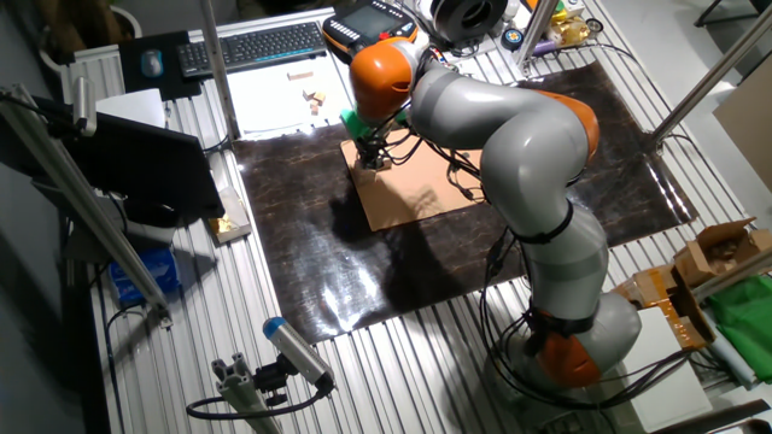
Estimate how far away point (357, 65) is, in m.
1.058
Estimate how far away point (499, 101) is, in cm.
91.6
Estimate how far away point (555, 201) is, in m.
0.835
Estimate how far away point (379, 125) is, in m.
1.207
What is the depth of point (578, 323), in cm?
91.9
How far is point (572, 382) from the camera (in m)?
0.947
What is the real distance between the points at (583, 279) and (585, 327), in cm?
8.7
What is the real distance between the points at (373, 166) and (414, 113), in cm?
38.5
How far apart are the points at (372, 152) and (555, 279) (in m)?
0.589
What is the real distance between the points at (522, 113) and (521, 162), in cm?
11.1
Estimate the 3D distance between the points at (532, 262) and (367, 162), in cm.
59.9
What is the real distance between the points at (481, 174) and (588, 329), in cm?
32.7
